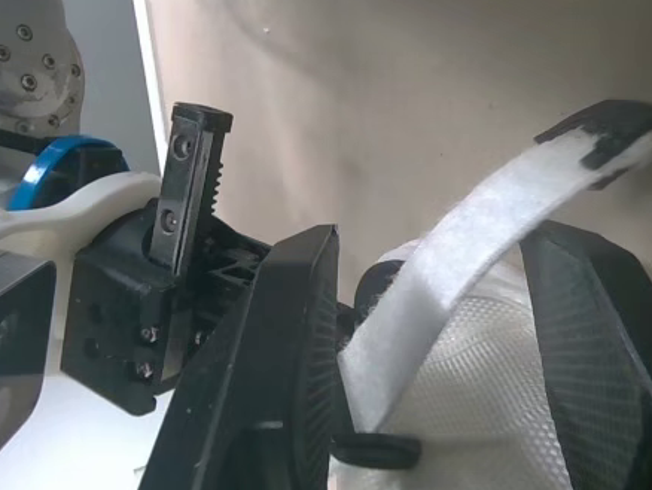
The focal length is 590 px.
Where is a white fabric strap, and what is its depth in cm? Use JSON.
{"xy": [386, 353], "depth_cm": 10.7}
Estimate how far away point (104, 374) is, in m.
0.155
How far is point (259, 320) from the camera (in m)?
0.067
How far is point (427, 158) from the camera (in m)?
0.178
